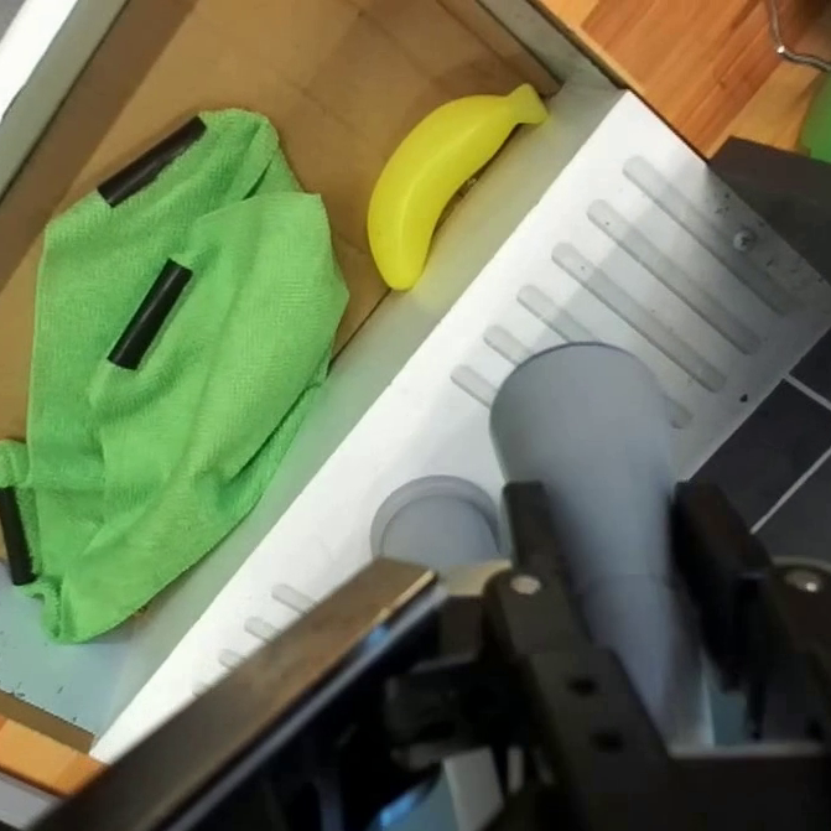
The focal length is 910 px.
Question: Would the grey spout need a longer hook than the yellow banana to pull it in to the camera? Return JSON.
Answer: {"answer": "no"}

Question: To grab the grey spout, should the gripper move toward the right or left side of the image? Return JSON.
Answer: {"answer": "right"}

Question: Suppose a camera move to centre the grey spout is too large. Which side of centre will the grey spout end up on, right or left? Return JSON.
Answer: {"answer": "left"}

Question: If the image centre were the origin and the x-axis pointed left, would the green towel at (x=185, y=383)'s x value be positive or negative? Return JSON.
Answer: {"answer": "positive"}

Question: If an ultrasonic sensor beside the lens pinged both, which echo would return first: the grey spout or the yellow banana? Return JSON.
Answer: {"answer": "the grey spout"}

